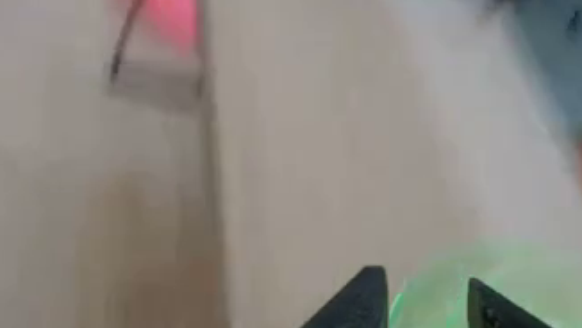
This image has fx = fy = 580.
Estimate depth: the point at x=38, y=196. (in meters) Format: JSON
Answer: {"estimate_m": 0.301}
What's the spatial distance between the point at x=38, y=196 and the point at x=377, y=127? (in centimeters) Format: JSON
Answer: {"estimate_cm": 18.0}
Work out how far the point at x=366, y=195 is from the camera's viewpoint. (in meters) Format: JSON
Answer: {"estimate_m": 0.189}
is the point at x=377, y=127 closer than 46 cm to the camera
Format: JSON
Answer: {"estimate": true}
